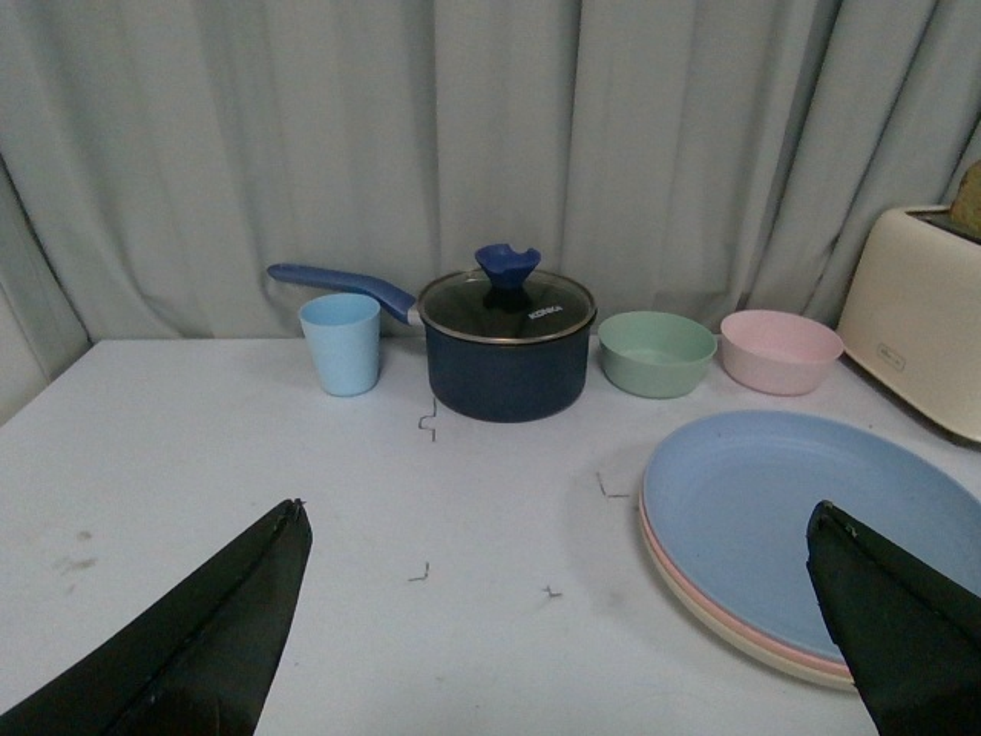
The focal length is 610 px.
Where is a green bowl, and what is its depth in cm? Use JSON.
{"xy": [672, 367], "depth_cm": 57.7}
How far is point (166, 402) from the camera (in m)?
0.60
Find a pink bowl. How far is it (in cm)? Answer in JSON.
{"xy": [782, 361], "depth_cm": 58.8}
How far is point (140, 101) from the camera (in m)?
0.54
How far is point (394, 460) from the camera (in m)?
0.52
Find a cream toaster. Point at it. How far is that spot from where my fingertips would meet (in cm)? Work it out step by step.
Where the fingertips would meet: at (543, 505), depth: about 10.2 cm
Cream toaster: at (911, 318), depth: about 57.3 cm
Forward = object depth - fingertip depth = 57.3 - 10.2 = 47.1 cm
Right of the fingertips: about 38.9 cm
Down from the fingertips: about -7.7 cm
Total distance = sqrt(forward^2 + right^2 + down^2) = sqrt(47.1^2 + 38.9^2 + (-7.7)^2) = 61.6 cm
